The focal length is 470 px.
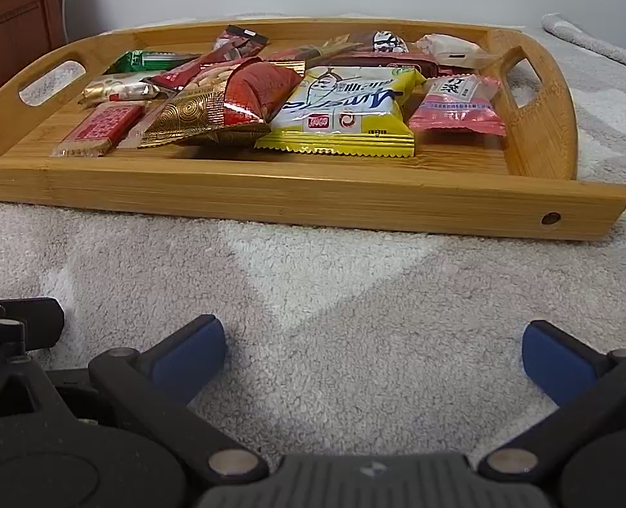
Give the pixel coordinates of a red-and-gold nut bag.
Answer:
[227,103]

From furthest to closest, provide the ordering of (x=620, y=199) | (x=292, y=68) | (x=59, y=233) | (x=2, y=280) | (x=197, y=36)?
(x=197, y=36), (x=292, y=68), (x=59, y=233), (x=2, y=280), (x=620, y=199)

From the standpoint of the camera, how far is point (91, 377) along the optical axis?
0.279ft

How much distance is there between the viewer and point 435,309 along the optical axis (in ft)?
0.54

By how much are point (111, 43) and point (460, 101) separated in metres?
0.32

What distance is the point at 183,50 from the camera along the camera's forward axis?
0.39 m

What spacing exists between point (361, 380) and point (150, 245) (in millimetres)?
111

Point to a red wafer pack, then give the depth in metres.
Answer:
[102, 129], 0.252 metres

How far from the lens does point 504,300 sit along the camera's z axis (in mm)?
164

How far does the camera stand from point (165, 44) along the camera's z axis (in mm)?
405

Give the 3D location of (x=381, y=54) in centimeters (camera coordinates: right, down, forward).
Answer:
(4.3, -13.1, 29.4)

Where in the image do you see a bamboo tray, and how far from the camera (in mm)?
(278,193), 185 mm

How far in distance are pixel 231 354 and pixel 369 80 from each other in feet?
0.56

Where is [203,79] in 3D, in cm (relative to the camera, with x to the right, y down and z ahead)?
(-5.4, -8.3, 21.7)

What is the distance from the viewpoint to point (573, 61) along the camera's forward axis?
0.38 metres

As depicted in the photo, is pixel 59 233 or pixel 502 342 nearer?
pixel 502 342

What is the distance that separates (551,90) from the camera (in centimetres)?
21.0

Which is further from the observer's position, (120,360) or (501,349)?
(501,349)

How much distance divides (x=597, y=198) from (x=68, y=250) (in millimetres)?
227

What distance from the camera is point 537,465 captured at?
0.180 ft

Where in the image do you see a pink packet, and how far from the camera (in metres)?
(458, 103), 0.217 metres

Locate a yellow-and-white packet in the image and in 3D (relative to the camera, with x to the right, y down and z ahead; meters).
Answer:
(349, 109), at (0.017, -0.069, 0.221)
